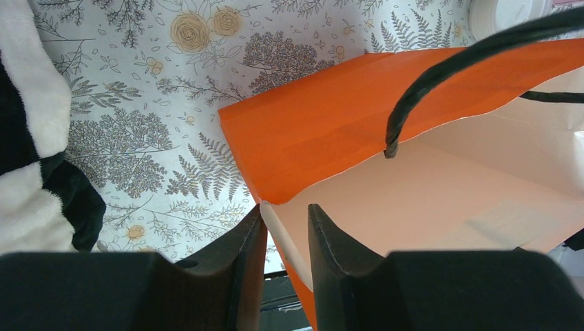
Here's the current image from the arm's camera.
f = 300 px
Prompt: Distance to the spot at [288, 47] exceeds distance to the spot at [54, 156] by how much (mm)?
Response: 83 mm.

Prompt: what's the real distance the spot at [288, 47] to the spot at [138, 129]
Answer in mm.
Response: 200 mm.

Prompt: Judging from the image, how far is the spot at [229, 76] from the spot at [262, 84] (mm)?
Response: 39 mm.

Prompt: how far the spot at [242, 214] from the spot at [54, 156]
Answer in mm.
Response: 219 mm.

